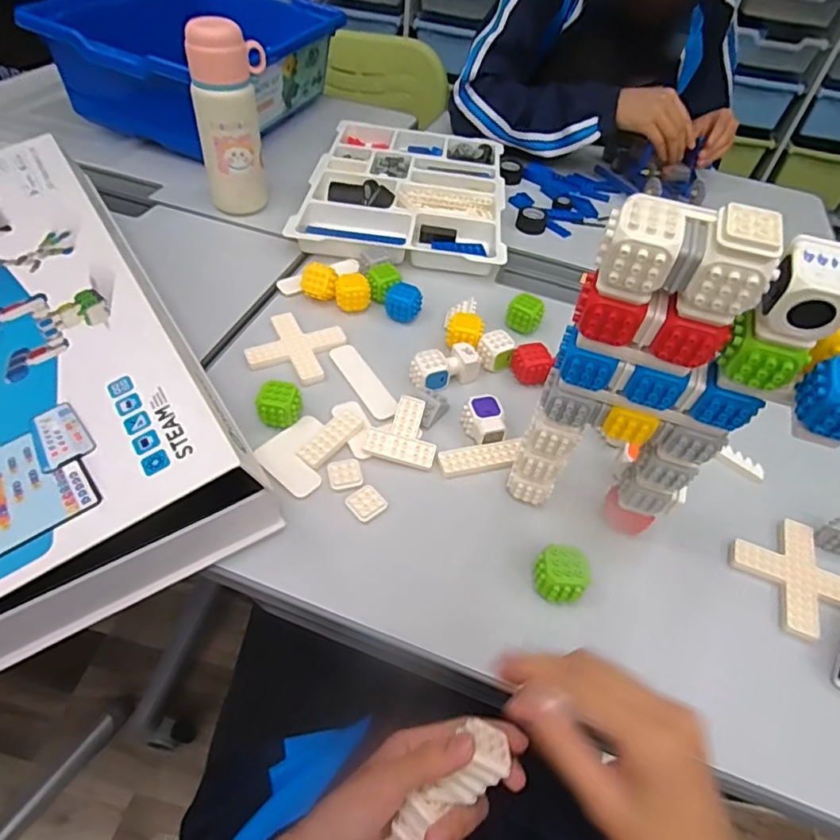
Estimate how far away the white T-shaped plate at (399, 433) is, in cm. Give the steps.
Endpoints: (405, 396), (405, 466)
Actual span ≈ 6.3 cm
Span in pixels = 466 - 396 = 70 px
Focal length ≈ 560 px
Depth = focal length * actual span / span in pixels = 560 * 6.3 / 70 = 50.4 cm
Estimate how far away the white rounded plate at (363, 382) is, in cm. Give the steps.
Endpoints: (337, 347), (391, 417)
Actual span ≈ 8.9 cm
Span in pixels = sqrt((391 - 337)^2 + (417 - 347)^2) = 88 px
Depth = focal length * actual span / span in pixels = 560 * 8.9 / 88 = 56.6 cm
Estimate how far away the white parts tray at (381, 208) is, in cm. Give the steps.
Endpoints: (283, 229), (506, 258)
Actual span ≈ 32.1 cm
Span in pixels = sqrt((506 - 283)^2 + (258 - 229)^2) = 225 px
Depth = focal length * actual span / span in pixels = 560 * 32.1 / 225 = 79.9 cm
